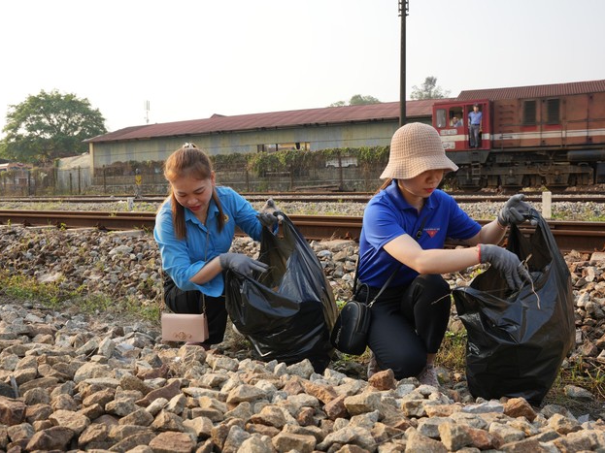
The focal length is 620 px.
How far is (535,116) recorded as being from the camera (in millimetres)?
19024

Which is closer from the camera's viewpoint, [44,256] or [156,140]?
[44,256]

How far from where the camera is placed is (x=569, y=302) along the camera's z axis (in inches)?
118

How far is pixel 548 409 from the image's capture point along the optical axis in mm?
2957

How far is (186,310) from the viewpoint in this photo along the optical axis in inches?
155

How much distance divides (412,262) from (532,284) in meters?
0.56

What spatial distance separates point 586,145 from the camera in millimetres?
18083

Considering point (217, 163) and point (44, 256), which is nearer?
point (44, 256)

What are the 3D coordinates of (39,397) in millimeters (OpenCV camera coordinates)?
(-1069, 694, 2501)

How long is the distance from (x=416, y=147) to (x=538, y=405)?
1.40m

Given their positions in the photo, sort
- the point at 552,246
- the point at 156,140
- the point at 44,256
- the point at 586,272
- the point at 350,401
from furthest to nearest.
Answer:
1. the point at 156,140
2. the point at 44,256
3. the point at 586,272
4. the point at 552,246
5. the point at 350,401

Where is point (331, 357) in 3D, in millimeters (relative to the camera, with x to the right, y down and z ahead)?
(175, 786, 3689)

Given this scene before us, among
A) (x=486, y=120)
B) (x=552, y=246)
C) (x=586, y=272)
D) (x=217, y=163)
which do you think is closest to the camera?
(x=552, y=246)

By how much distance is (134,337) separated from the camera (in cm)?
411

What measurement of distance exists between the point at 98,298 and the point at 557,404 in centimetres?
403

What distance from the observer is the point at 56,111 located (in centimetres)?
6042

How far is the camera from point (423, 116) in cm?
2492

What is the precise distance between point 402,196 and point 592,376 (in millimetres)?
1564

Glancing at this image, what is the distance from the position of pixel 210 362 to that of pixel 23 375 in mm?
968

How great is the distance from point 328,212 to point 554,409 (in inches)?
296

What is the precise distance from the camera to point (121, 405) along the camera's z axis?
7.62 ft

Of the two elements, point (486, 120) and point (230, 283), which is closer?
point (230, 283)

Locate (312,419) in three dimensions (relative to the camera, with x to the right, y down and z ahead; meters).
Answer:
(0.04, 0.73, 2.34)
